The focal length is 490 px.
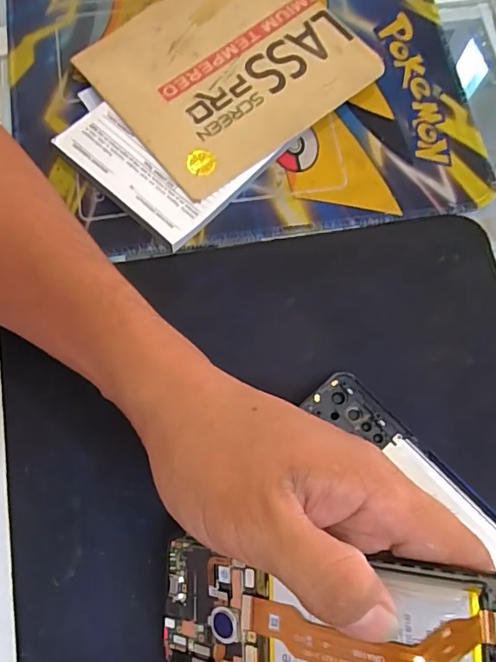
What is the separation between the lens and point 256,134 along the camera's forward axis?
12.62 inches

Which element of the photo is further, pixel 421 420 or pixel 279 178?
pixel 279 178

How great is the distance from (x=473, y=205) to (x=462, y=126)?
2.28 inches

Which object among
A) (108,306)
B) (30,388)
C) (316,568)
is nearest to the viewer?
(316,568)

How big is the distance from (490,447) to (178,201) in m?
0.229

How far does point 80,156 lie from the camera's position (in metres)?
0.304

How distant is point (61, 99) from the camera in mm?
329

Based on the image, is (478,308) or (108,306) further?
(478,308)

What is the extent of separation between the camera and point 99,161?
30.4 centimetres

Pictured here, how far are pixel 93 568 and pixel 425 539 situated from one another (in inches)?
6.43

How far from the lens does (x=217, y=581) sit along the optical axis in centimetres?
20.2

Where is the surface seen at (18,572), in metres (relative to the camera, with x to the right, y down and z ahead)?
(-0.117, 0.123, 0.230)

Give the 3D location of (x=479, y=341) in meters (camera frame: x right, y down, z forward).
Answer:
(0.132, 0.008, 0.298)

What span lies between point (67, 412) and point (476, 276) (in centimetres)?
25.1

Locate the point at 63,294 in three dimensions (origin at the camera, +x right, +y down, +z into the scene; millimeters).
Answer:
(-81, -15, 210)

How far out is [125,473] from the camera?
0.253m

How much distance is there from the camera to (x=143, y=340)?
0.200 metres

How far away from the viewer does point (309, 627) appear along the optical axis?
0.580ft

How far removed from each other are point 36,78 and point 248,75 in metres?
0.141

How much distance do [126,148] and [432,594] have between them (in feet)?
0.932

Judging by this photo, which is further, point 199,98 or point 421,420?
point 199,98

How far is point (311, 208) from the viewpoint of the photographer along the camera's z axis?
0.317 m

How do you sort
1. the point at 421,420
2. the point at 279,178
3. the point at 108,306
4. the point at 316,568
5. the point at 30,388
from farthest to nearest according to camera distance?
the point at 279,178, the point at 421,420, the point at 30,388, the point at 108,306, the point at 316,568
